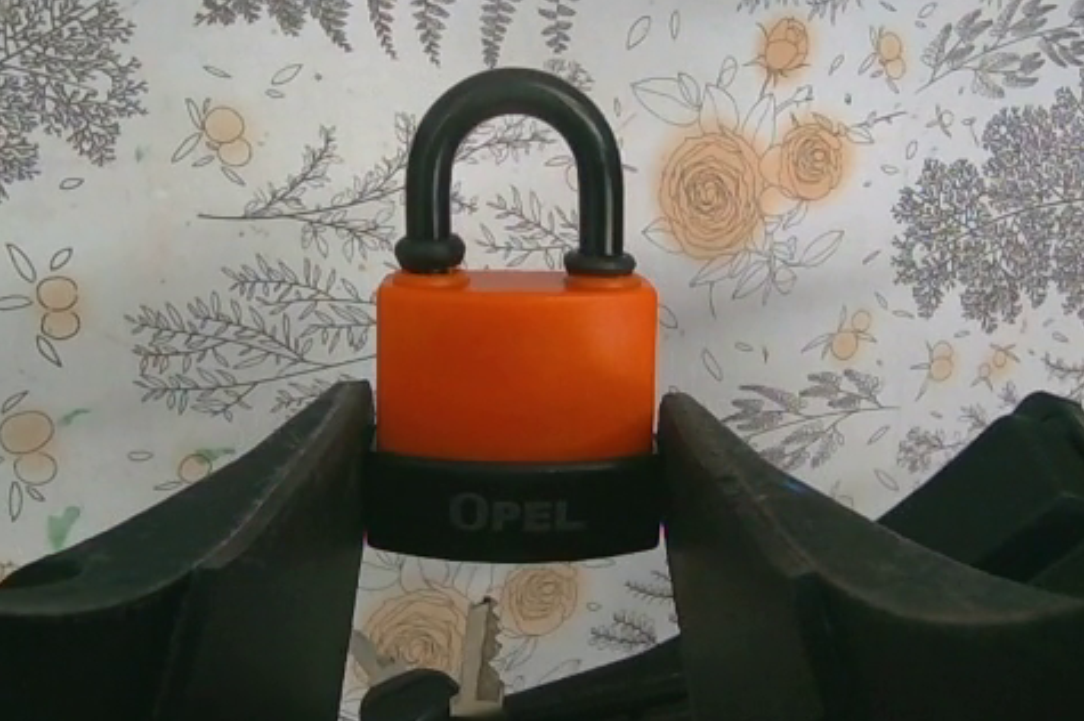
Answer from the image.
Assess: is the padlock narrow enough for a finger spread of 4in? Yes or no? Yes
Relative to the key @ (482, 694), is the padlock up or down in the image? Up
